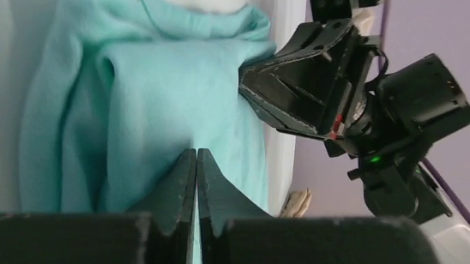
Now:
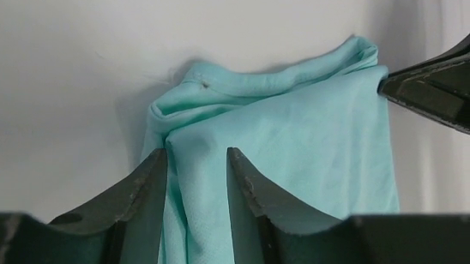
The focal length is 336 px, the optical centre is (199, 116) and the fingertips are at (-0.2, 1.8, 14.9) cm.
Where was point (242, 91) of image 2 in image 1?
[165, 23]
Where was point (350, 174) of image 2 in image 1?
[242, 148]
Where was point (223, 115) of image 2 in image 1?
[159, 44]
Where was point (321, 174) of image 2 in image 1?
[228, 141]
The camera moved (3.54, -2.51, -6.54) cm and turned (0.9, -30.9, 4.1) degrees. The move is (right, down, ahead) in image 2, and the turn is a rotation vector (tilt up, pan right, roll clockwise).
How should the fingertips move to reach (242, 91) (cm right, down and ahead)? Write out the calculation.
In image 1: (165, 23)
Lens distortion: small
Without the rotation = (165, 23) rotated by (-0.9, 30.9, -4.1) degrees = (349, 16)
Parallax in x = 349 - 242 = 107 px
Pixels from centre = 349 - 199 = 150 px
Depth = (focal length × move right - pixels from centre × move ahead) / parallax = (336 × 3.54 - 150 × (-6.54)) / 107 = (1189.44 - (-981)) / 107 = 2170.44 / 107 = 20.3 cm
Right of the camera = (x - centre x) × depth / focal length = (242 - 199) × 20.3 / 336 = 2.6 cm
Down from the camera = (y - centre y) × depth / focal length = (91 - 116) × 20.3 / 336 = -1.5 cm
From the fingertips = (right, down, depth) - fingertips = (2.6, -1.5, 20.3) - (-0.2, 1.8, 14.9) = (2.8, -3.3, 5.4) cm
Would closing now pinch that exact spot? no
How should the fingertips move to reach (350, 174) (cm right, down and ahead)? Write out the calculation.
In image 1: (242, 148)
Lens distortion: small
Without the rotation = (242, 148) rotated by (-0.9, 30.9, -4.1) degrees = (467, 151)
Parallax in x = 467 - 350 = 117 px
Pixels from centre = 467 - 199 = 268 px
Depth = (focal length × move right - pixels from centre × move ahead) / parallax = (336 × 3.54 - 268 × (-6.54)) / 117 = (1189.44 - (-1752.72)) / 117 = 2942.16 / 117 = 25.1 cm
Right of the camera = (x - centre x) × depth / focal length = (350 - 199) × 25.1 / 336 = 11.3 cm
Down from the camera = (y - centre y) × depth / focal length = (174 - 116) × 25.1 / 336 = 4.3 cm
From the fingertips = (right, down, depth) - fingertips = (11.3, 4.3, 25.1) - (-0.2, 1.8, 14.9) = (11.5, 2.5, 10.2) cm
Would closing now pinch that exact spot? no
